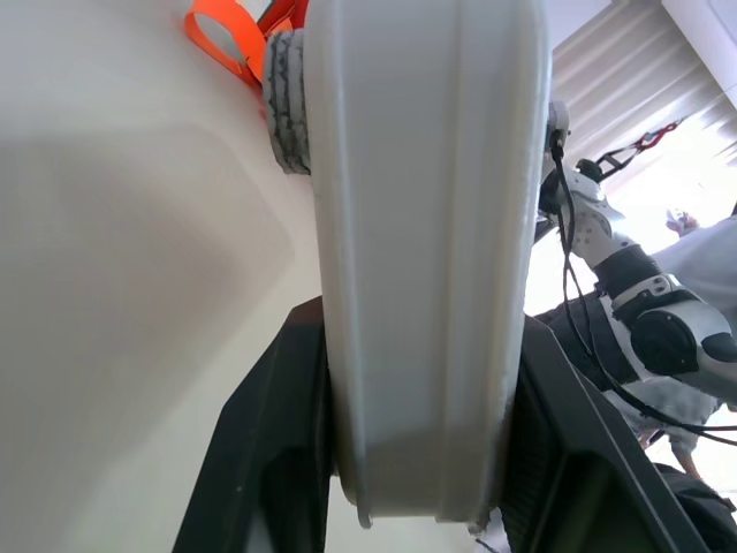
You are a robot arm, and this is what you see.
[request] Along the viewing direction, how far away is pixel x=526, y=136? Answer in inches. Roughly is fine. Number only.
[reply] 2
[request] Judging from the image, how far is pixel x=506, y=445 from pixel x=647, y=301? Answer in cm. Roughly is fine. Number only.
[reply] 40
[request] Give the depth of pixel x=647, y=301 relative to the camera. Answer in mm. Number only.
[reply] 394
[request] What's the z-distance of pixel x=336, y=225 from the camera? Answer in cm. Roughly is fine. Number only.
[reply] 6
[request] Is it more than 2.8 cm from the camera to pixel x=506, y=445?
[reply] Yes.
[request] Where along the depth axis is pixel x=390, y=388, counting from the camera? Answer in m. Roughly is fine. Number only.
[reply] 0.06
